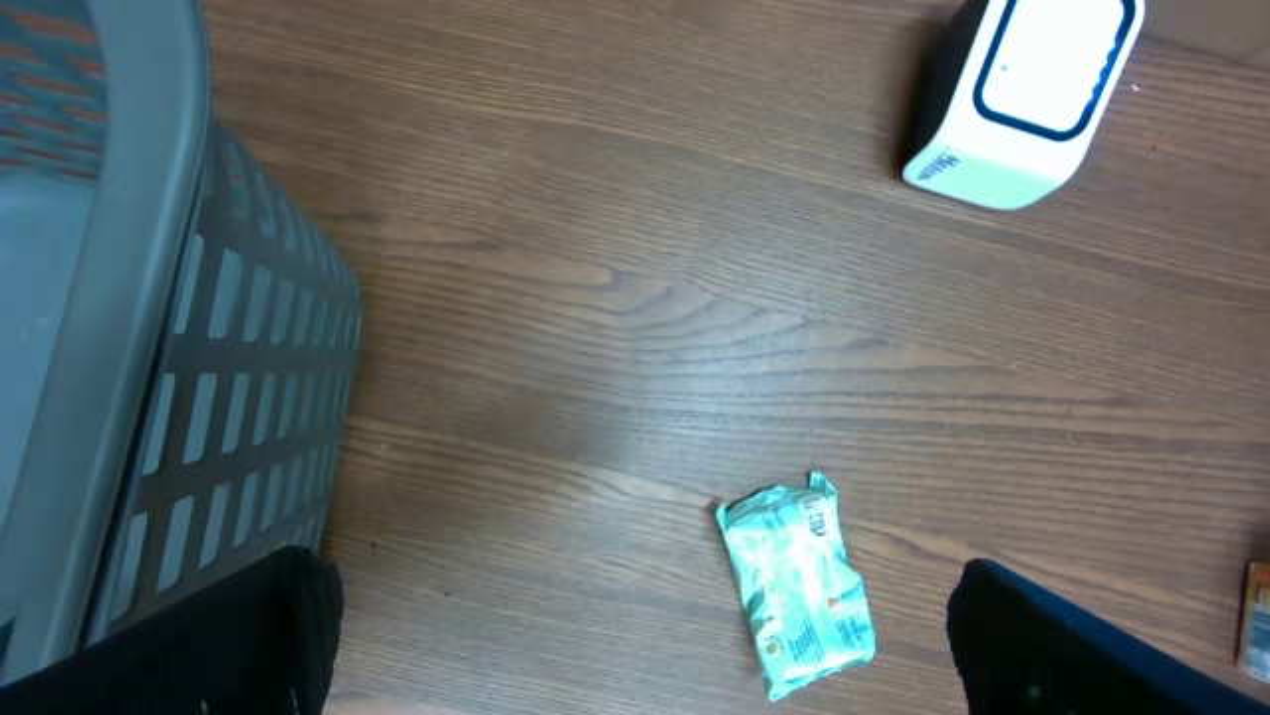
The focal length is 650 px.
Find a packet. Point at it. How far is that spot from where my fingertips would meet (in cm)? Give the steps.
Where the fingertips would meet: at (632, 587), depth ≈ 9.5 cm
Packet: at (800, 584), depth ≈ 38.5 cm
Forward = object depth - fingertip depth = 38.5 - 9.5 = 29.0 cm
Right of the fingertips ≈ 9.8 cm
Down from the fingertips ≈ 10.1 cm
Distance = sqrt(forward^2 + right^2 + down^2) = sqrt(29.0^2 + 9.8^2 + 10.1^2) = 32.2 cm
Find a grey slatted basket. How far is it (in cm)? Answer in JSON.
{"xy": [143, 187], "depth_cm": 13.3}
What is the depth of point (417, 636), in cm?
38.9
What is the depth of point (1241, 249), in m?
0.455
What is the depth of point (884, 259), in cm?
42.8
